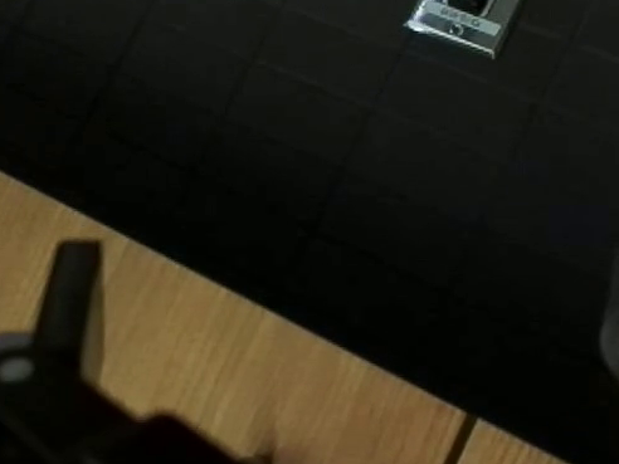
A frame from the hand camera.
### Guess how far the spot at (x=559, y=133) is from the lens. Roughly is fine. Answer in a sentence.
From the lens, the spot at (x=559, y=133) is about 25in away.

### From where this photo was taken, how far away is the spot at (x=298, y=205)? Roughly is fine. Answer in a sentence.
The camera is separated from the spot at (x=298, y=205) by 25in.

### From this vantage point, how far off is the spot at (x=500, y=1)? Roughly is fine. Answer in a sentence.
From the lens, the spot at (x=500, y=1) is about 26in away.

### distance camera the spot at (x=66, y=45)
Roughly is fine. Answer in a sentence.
The depth of the spot at (x=66, y=45) is 27in.

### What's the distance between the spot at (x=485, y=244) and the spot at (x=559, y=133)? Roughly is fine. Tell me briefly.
Straight-line distance, the spot at (x=485, y=244) to the spot at (x=559, y=133): 4in.

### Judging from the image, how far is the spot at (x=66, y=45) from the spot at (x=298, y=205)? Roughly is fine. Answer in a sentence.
The real-world distance between the spot at (x=66, y=45) and the spot at (x=298, y=205) is approximately 9in.

